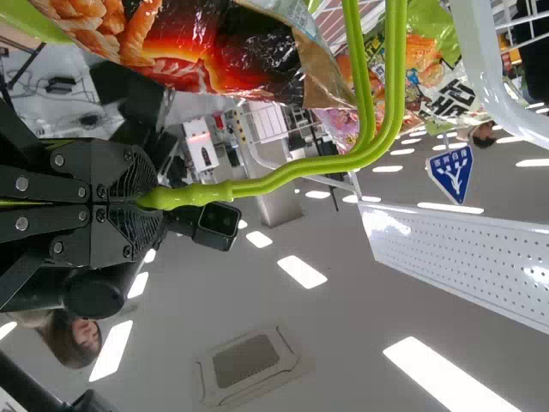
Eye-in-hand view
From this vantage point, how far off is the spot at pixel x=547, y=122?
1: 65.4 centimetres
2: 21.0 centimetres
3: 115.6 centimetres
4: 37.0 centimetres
2
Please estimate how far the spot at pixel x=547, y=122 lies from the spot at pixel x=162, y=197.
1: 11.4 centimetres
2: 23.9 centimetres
2
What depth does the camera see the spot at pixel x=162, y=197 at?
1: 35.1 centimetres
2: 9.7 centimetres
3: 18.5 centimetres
3
